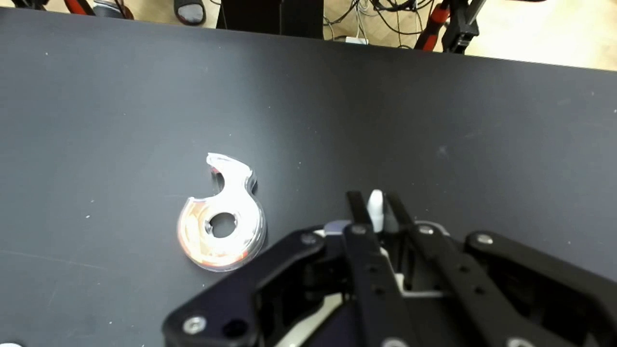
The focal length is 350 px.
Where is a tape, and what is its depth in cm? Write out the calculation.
Position in the image: (231, 203)
Edges: (203, 268), (250, 168)
Size in the image = sqrt((250 - 203)^2 + (268 - 168)^2) = 110 px
Physical size: about 8.5 cm
Distance from the camera = focal length * physical size / size in the image = 350 * 8.5 / 110 = 27.0 cm
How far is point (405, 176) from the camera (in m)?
0.315
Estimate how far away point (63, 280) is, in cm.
26.0
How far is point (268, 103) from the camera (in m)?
0.337
